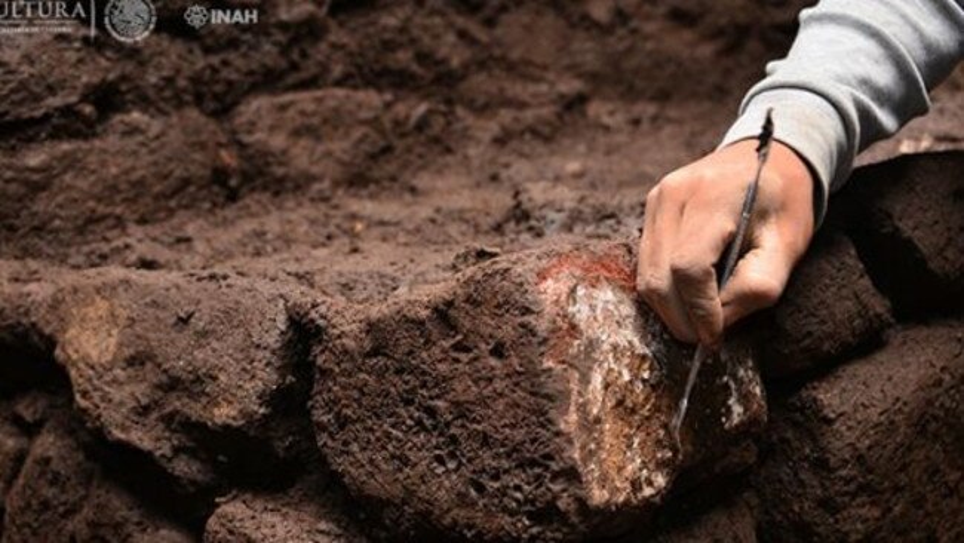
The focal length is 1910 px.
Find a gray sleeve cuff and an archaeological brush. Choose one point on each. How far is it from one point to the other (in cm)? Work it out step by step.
Gray sleeve cuff: pixel (801, 135), depth ≈ 97.0 cm
Archaeological brush: pixel (727, 269), depth ≈ 93.3 cm
Difference in the image plane ≈ 8.0 cm
Depth difference = 97.0 − 93.3 = 3.7 cm
Straight-line distance = √(difference in the image plane² + depth difference²) = √(8.0² + 3.7²) = 8.8 cm
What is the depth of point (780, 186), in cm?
95.0
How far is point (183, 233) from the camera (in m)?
1.245
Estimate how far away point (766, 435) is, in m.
1.033
